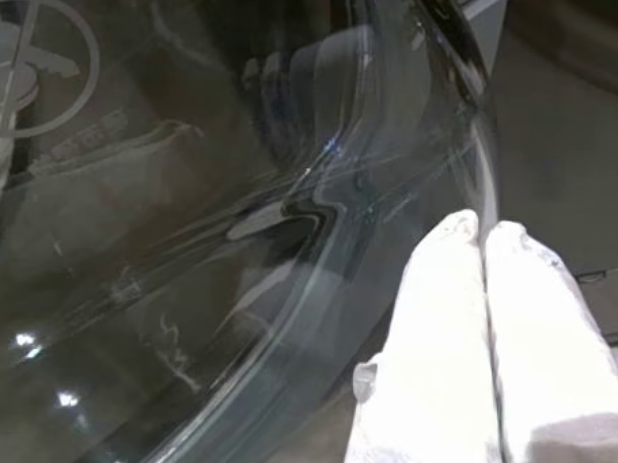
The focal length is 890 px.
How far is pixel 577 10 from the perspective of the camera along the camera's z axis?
1.661 feet

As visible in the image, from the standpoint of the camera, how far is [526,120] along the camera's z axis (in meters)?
0.538

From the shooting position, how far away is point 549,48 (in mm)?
503

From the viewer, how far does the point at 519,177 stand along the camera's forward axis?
22.73 inches
